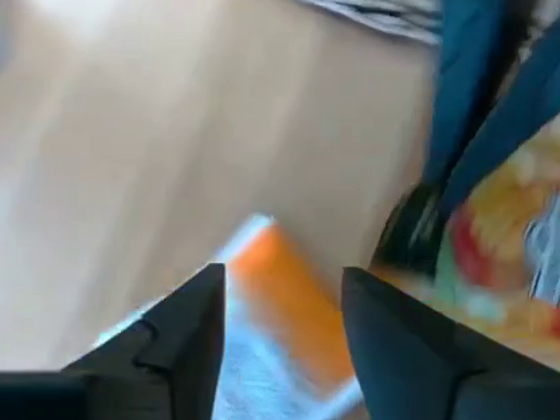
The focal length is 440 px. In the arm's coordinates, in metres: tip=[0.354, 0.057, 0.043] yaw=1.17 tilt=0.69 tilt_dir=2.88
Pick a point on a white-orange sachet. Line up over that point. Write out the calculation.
White-orange sachet: pixel (284, 320)
Spot straight below the gripper: (296, 304)
Gap right in the picture ≈ -0.004 m
Gap up in the picture ≈ -0.005 m
Picture right, in the arm's axes = (cos(yaw), sin(yaw)) = (cos(1.17), sin(1.17)) = (0.390, 0.921)
Picture up, in the arm's axes = (-sin(yaw), cos(yaw)) = (-0.921, 0.390)
Move = gap right × picture right + gap up × picture up = -0.004 × (0.390, 0.921) + (-0.005) × (-0.921, 0.390) = (0.003, -0.006) m
Target = tip + move = (0.354, 0.057) + (0.003, -0.006) = (0.357, 0.051) m
Distance to move = √(0.003² + (-0.006)²) = 0.007 m
Already lined up (within 0.02 m)? 0.007 < 0.02, so yes
